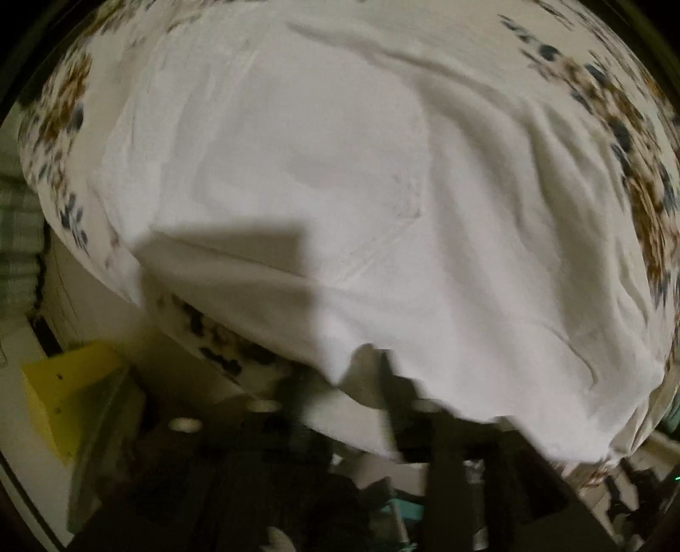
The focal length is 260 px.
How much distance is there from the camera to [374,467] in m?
0.596

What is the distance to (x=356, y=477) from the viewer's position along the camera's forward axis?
596 mm
